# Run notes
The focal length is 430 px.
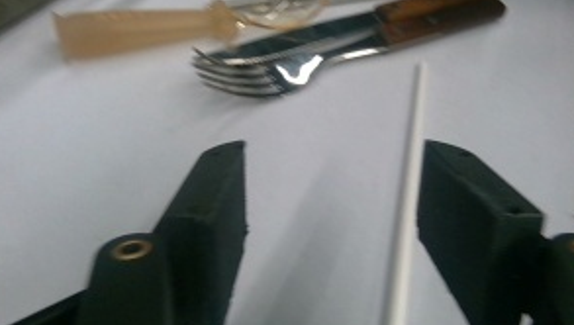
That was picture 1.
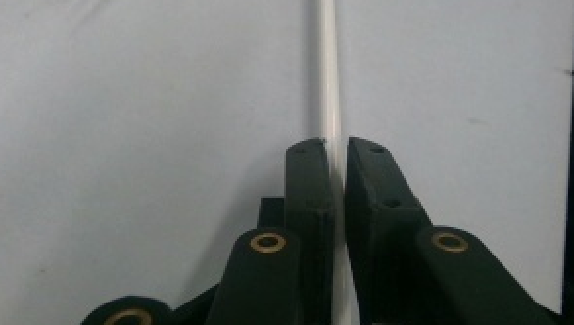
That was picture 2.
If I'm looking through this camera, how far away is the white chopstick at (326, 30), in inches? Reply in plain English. Roughly 5.5 inches from the viewpoint.
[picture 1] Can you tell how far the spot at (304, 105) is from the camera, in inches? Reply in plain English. Around 7.6 inches.
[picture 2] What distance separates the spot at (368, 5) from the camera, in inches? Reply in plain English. That's 5.7 inches.
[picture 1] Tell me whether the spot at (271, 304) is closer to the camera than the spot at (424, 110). yep
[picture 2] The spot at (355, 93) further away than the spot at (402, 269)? yep
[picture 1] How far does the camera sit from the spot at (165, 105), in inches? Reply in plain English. It's roughly 7.1 inches from the lens.
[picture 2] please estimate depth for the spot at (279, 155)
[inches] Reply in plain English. It's 4.7 inches away.
